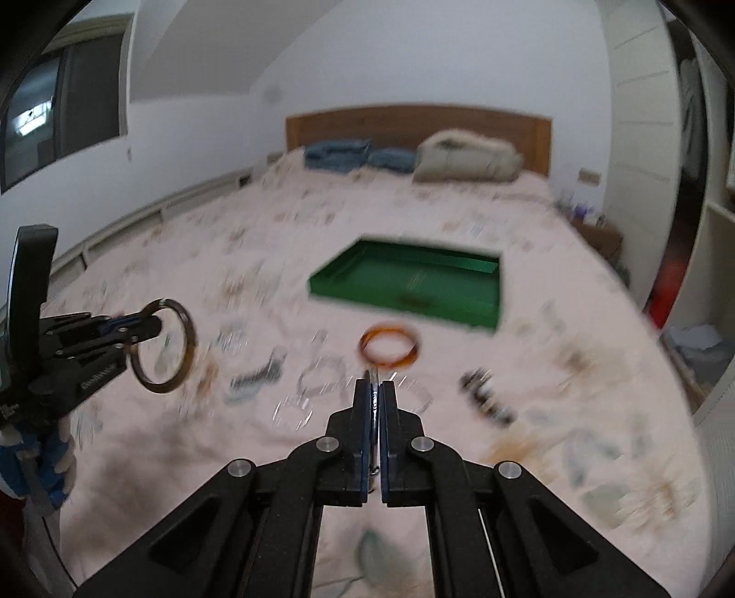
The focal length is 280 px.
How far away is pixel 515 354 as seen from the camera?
328 millimetres

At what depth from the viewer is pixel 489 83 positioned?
4.028 ft

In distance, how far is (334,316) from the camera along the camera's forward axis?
414 mm

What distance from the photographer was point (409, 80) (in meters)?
1.381

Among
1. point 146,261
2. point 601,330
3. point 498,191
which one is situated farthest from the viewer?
point 498,191

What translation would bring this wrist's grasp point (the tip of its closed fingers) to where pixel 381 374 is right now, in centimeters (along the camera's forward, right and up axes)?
(19.1, 0.6, -3.3)

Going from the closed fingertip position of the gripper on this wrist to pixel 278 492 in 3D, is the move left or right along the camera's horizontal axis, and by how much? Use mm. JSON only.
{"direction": "left", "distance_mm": 25}

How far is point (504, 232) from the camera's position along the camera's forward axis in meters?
0.724

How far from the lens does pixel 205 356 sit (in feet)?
1.119

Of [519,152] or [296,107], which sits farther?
[296,107]

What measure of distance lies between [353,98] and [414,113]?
45.9 centimetres

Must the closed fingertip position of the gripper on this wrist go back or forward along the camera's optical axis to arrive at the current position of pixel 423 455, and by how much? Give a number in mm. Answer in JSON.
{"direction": "back", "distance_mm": 55}

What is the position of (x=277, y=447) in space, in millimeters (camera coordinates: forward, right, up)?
(242, -94, -130)

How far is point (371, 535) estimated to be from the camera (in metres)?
0.174

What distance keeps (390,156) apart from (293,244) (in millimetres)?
1083

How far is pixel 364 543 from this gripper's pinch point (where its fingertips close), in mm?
149

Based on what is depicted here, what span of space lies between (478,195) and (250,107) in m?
2.063

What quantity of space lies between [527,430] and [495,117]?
1.822 metres

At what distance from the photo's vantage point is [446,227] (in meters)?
0.746

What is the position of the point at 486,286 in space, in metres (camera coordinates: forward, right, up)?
(0.473, 0.198, 0.047)

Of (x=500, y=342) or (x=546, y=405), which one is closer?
(x=546, y=405)

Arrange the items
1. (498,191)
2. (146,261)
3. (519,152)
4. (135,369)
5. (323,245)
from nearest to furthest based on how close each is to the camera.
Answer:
(135,369)
(323,245)
(146,261)
(498,191)
(519,152)

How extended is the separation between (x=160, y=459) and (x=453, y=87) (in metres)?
2.077

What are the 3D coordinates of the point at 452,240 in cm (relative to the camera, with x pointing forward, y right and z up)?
(66.0, 19.1, 17.8)

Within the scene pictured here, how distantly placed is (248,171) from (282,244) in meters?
1.990

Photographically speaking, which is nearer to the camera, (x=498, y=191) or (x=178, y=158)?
(x=498, y=191)

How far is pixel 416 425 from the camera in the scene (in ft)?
0.301
